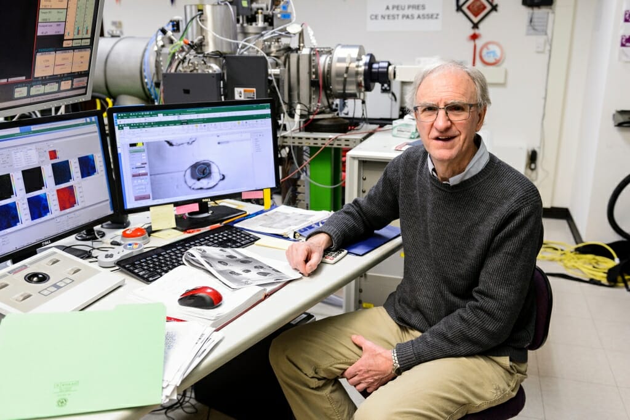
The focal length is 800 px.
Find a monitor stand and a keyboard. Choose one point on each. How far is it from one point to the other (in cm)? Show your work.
Monitor stand: at (207, 217), depth ≈ 233.3 cm
Keyboard: at (178, 248), depth ≈ 209.5 cm
Offset in the image plane ≈ 9.1 cm
Depth offset = 233.3 - 209.5 = 23.8 cm
Distance = √(offset in the image plane² + depth offset²) = √(9.1² + 23.8²) = 25.5 cm
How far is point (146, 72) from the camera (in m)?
3.556
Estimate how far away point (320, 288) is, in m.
1.928
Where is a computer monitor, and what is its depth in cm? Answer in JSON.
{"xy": [193, 155], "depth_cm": 224.1}
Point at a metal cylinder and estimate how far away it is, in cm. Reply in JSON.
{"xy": [122, 67], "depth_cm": 360.2}
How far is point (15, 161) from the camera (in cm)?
188.5
